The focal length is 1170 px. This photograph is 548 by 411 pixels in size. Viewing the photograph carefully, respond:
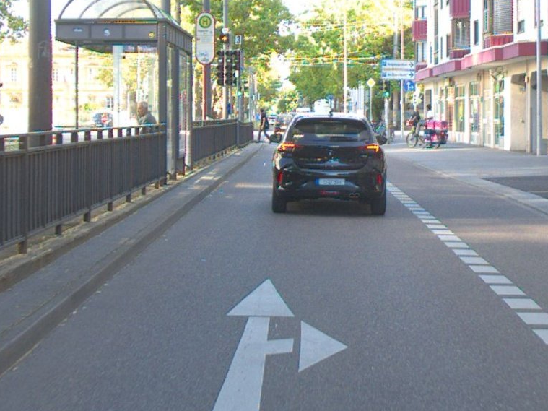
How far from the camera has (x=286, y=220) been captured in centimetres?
1565

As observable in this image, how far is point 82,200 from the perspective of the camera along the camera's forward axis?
1233 cm

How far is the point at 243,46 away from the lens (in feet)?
175

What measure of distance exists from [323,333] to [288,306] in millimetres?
1102

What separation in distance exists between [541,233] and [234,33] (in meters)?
32.5

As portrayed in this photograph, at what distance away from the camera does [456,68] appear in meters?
58.0

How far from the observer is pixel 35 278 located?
9.34 meters

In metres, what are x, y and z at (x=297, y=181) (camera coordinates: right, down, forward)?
(0.33, -0.32, 16.27)

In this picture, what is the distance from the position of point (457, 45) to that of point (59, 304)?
50.5 metres

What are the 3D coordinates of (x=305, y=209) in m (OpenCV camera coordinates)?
(0.47, 0.05, 17.32)

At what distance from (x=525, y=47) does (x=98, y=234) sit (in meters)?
30.0

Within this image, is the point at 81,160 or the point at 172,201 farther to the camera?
the point at 172,201

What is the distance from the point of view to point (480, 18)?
53.8 m

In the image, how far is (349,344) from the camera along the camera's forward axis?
7695 millimetres

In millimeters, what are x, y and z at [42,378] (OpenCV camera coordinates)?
(-1296, 922, 6731)

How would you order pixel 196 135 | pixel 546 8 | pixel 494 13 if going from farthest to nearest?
pixel 494 13 > pixel 546 8 > pixel 196 135

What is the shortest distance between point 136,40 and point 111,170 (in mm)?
7033

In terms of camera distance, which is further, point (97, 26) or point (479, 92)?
point (479, 92)

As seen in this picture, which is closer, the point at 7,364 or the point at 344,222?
the point at 7,364

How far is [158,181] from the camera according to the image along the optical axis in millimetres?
18496

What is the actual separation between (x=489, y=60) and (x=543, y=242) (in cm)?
3455

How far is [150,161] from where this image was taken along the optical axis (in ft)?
57.3

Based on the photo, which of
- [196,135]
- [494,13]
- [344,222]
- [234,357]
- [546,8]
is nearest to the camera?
[234,357]
